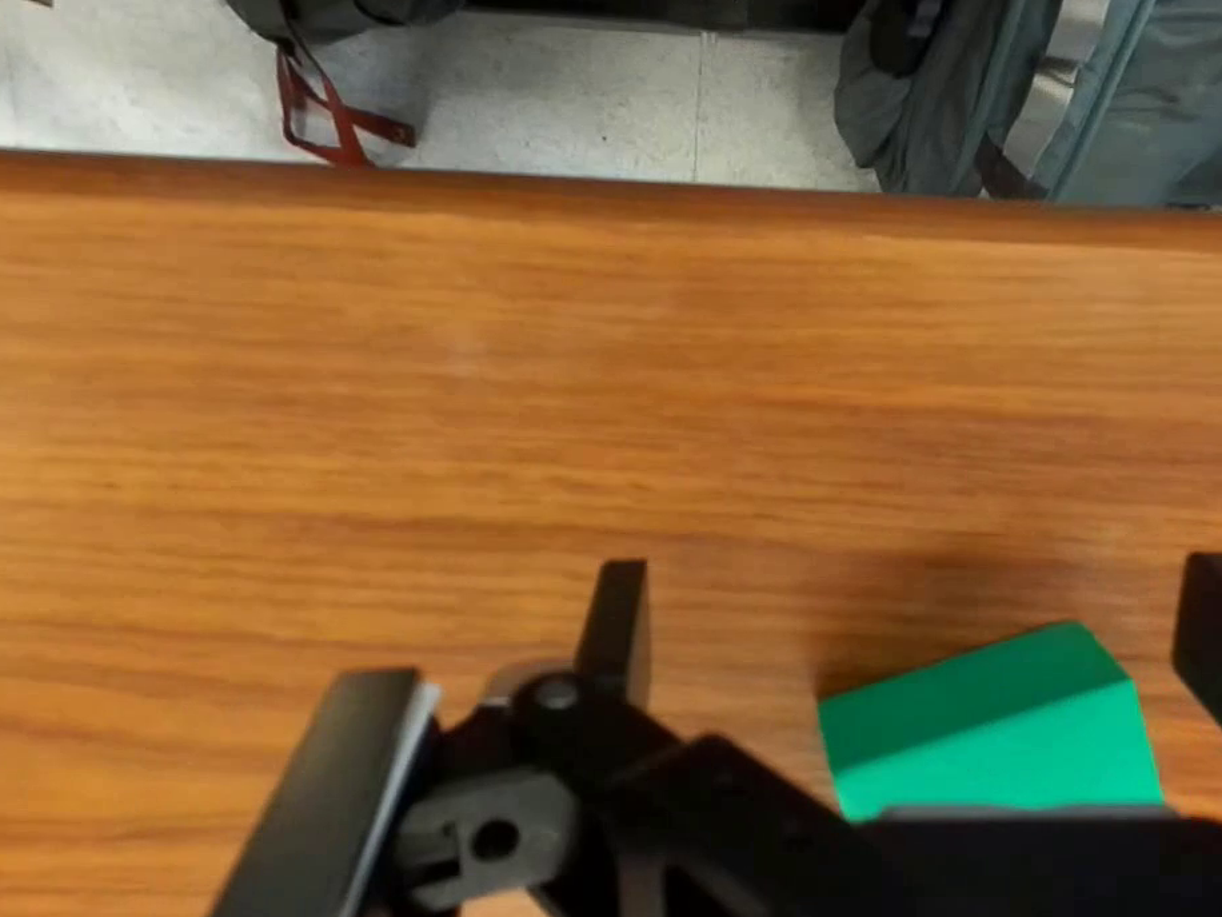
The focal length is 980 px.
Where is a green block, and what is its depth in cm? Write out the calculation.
Pixel: (1005, 729)
Edge pixels: (822, 729), (1139, 712)
Size in the image = sqrt((1139 - 822)**2 + (729 - 712)**2) = 317 px
True size ~ 6.5 cm
Distance = focal length * true size / size in the image = 980 * 6.5 / 317 = 20.1 cm
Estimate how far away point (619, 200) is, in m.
0.201
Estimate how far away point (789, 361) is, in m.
0.210
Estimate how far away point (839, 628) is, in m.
0.228
